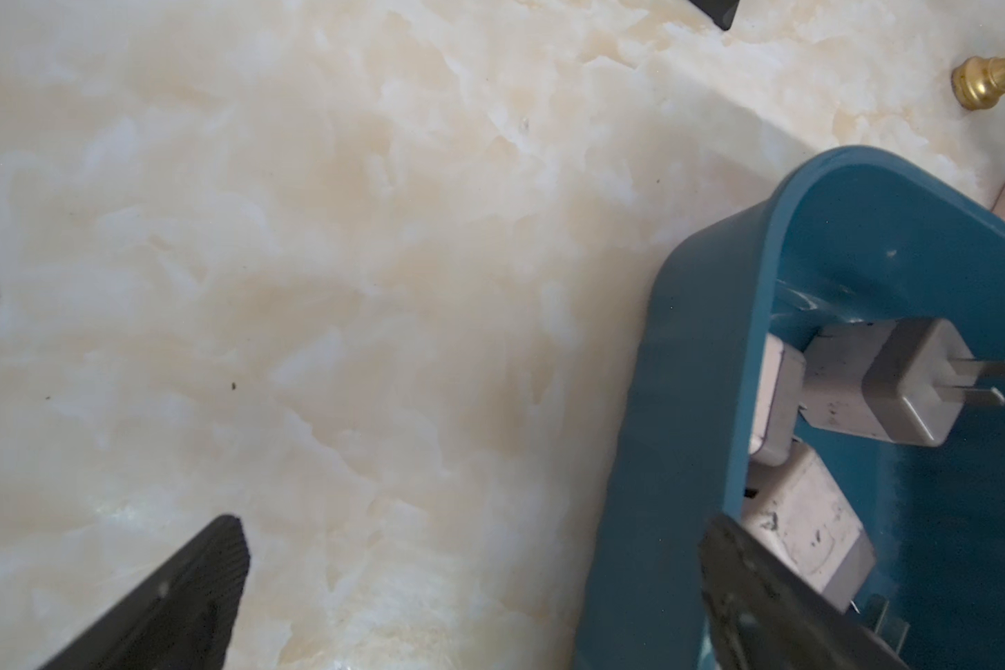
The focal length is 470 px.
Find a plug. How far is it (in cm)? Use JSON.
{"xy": [893, 374], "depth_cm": 14.5}
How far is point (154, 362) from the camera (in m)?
0.131
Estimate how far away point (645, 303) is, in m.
0.183
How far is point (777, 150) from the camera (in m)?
0.218
